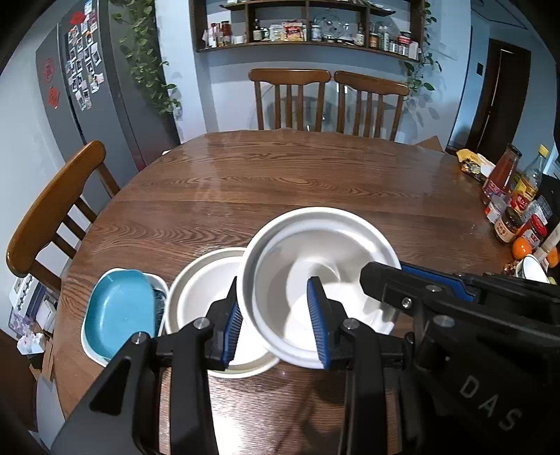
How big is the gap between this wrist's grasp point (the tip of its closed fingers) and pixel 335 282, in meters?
0.039

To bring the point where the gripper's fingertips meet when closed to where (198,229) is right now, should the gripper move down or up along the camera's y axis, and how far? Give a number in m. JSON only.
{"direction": "up", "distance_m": 0.033}

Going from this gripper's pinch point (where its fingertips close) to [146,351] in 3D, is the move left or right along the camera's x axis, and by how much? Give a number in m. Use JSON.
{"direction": "left", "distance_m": 0.048}

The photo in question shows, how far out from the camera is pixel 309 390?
0.182 meters

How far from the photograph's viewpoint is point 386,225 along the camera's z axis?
33.8 centimetres

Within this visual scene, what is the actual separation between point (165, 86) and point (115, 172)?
0.626 meters

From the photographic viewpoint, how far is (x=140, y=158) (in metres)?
1.016

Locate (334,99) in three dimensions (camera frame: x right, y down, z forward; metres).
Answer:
(0.330, -0.794, 1.122)

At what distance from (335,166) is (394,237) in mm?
215

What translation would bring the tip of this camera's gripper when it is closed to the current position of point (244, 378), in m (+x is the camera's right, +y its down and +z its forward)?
(-0.040, 0.130, 0.062)

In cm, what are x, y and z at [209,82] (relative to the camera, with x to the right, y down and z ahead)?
(-47.7, -98.2, 113.4)

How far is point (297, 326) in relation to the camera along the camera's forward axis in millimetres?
118

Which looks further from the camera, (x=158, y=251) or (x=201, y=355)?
(x=158, y=251)

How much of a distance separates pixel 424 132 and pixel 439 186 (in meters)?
1.160

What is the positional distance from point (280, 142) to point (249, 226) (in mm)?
302

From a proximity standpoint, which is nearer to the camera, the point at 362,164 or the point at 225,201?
the point at 225,201

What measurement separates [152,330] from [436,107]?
1753 mm

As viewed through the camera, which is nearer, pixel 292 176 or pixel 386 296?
pixel 386 296

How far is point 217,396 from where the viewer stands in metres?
0.176

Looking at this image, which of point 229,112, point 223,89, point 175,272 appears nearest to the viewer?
point 175,272

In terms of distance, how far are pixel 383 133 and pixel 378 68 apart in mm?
454

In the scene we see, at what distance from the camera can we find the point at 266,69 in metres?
0.913

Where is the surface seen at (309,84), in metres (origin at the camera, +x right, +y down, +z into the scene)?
(0.163, -0.835, 1.036)

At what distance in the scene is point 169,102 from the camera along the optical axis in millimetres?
1042

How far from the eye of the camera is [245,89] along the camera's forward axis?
1180 mm

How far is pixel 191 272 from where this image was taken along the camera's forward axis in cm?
22.4

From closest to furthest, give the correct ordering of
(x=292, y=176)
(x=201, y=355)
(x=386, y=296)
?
(x=201, y=355)
(x=386, y=296)
(x=292, y=176)
